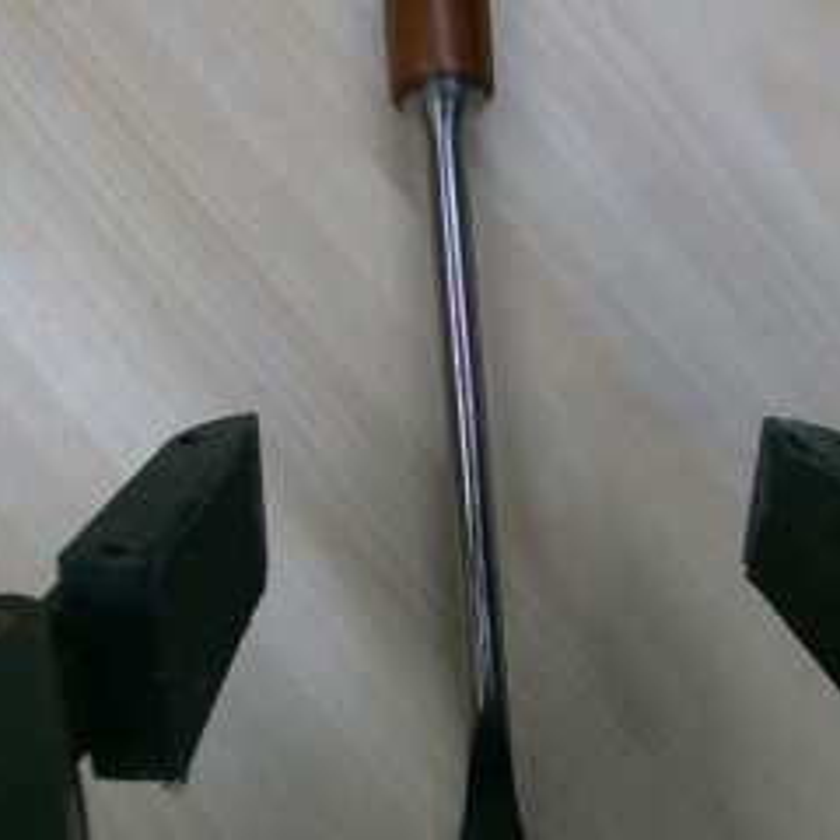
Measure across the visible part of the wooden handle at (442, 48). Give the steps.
Actual span ≈ 1.6 cm
Opposite edges: (391, 52), (489, 46)
Span in pixels = √((489 - 391)² + (52 - 46)²) = 98 px
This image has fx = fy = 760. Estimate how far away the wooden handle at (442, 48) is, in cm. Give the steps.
Distance from the camera = focal length × actual span / span in pixels = 760 × 1.6 / 98 = 12.4 cm
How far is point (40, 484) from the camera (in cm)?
13.5
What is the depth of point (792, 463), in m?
0.09
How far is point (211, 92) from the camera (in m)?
0.14
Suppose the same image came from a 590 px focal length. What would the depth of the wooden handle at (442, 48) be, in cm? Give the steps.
Distance from the camera = focal length × actual span / span in pixels = 590 × 1.6 / 98 = 9.6 cm
